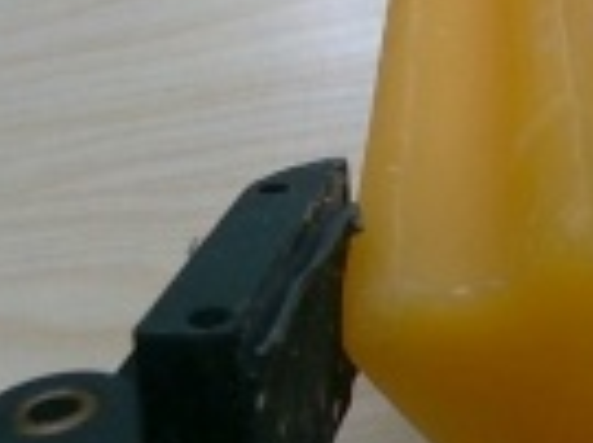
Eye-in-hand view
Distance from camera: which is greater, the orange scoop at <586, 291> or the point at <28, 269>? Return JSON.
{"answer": "point at <28, 269>"}
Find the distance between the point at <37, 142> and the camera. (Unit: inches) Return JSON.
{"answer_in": 10.6}
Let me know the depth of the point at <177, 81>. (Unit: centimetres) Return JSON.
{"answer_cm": 28.1}
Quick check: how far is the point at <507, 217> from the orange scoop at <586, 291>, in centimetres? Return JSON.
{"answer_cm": 1.1}
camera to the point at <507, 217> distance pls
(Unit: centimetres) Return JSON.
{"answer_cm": 8.2}
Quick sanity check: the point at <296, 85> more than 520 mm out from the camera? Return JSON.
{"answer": false}
